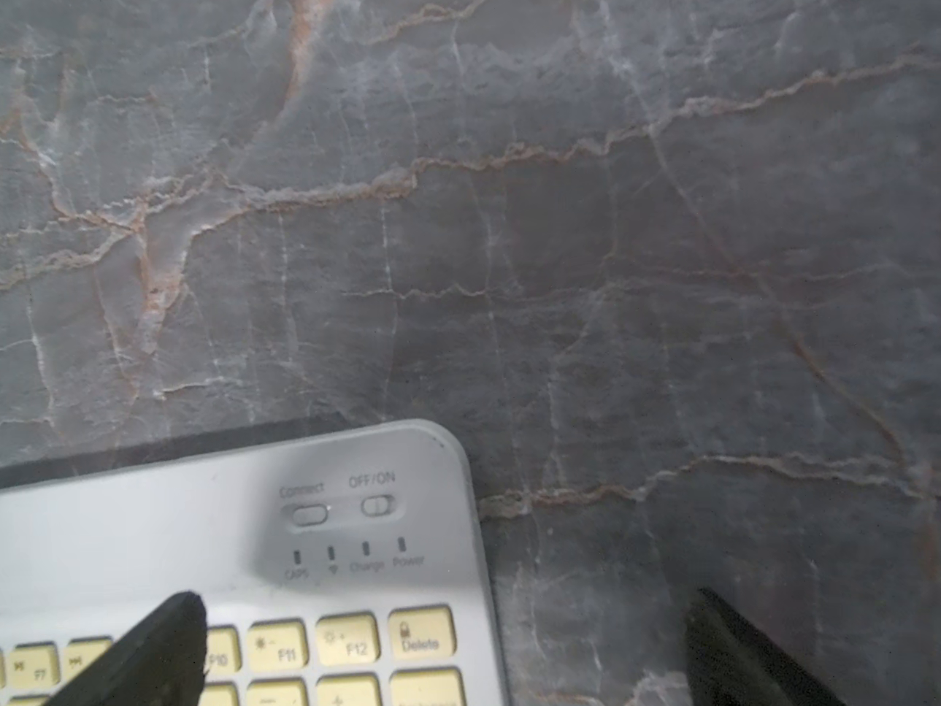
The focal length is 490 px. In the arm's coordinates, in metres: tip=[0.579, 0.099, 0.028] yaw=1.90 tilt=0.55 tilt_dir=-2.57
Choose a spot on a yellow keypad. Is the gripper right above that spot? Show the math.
Yellow keypad: at (349, 645)
Going straight down, the gripper lands at: (452, 611)
Offset right in the picture ≈ -0.023 m
Offset up in the picture ≈ -0.009 m
Picture right, in the arm's axes = (cos(yaw), sin(yaw)) = (cos(1.90), sin(1.90)) = (-0.323, 0.946)
Picture up, in the arm's axes = (-sin(yaw), cos(yaw)) = (-0.946, -0.323)
Move = offset right × picture right + offset up × picture up = -0.023 × (-0.323, 0.946) + (-0.009) × (-0.946, -0.323) = (0.016, -0.019) m
New position = tip + move = (0.579, 0.099) + (0.016, -0.019) = (0.595, 0.080) m
Length of the move = √(0.016² + (-0.019)²) = 0.025 m
Lined up (within 0.02 m)? 0.025 ≥ 0.02, so no
